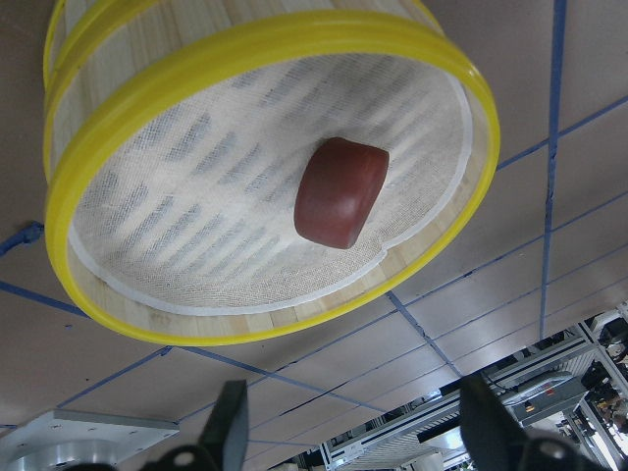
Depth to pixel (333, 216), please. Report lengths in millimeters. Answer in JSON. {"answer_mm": 249}
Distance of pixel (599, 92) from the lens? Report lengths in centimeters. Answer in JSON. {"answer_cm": 45.3}
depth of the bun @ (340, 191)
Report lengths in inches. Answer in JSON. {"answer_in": 9.5}
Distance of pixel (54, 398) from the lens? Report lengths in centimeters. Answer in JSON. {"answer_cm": 58.6}
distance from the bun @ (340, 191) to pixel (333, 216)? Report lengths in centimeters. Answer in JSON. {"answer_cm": 1.5}
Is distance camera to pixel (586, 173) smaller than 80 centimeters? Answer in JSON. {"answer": true}
